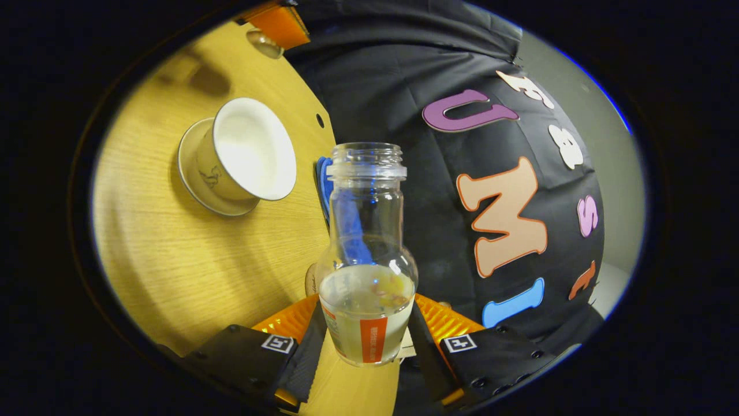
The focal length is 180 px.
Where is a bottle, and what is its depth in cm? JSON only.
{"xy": [365, 266], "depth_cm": 8.6}
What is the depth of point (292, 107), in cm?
28.6
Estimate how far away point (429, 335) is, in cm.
7.4
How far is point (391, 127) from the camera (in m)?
0.555
